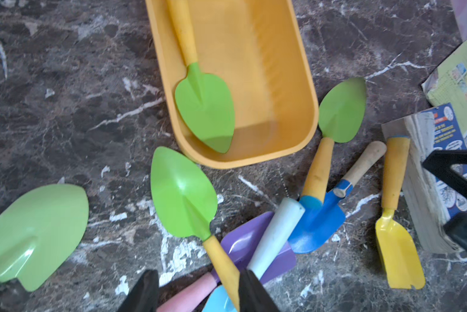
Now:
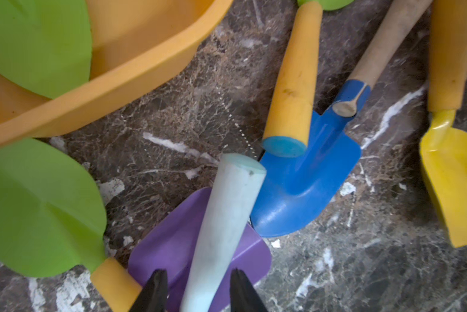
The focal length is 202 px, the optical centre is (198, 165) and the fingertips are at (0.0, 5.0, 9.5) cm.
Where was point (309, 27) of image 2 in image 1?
[327, 149]
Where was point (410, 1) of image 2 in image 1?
[374, 151]
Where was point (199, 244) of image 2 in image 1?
[264, 239]
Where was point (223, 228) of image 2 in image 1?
[281, 231]
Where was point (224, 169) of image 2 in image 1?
[287, 203]
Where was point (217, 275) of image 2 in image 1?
[270, 258]
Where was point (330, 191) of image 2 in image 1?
[326, 236]
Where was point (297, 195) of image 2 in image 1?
[310, 232]
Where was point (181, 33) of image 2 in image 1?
[289, 149]
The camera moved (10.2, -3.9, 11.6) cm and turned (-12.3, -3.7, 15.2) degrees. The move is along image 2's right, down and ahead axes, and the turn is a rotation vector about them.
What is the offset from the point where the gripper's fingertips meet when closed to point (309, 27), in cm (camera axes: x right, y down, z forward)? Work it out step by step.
Same point in image 1: (327, 149)
Lens distortion: small, but non-square pixels can throw off triangulation
Depth by eye ≈ 13.5 cm
Right of the camera ≈ 7.4 cm
Down from the camera ≈ -8.7 cm
Offset = (right, down, depth) - fingertips = (7.4, -8.7, 13.5) - (0.0, 5.0, 9.5) = (7.4, -13.7, 4.0) cm
Between the fingers? no
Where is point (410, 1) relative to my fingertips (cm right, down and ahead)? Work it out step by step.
Same point in image 1: (374, 151)
Lens distortion: small, but non-square pixels can throw off triangulation
Depth by eye ≈ 14.4 cm
Right of the camera ≈ 15.1 cm
Down from the camera ≈ -10.9 cm
Offset = (right, down, depth) - fingertips = (15.1, -10.9, 14.4) - (0.0, 5.0, 9.5) = (15.1, -15.9, 4.9) cm
Between the fingers? no
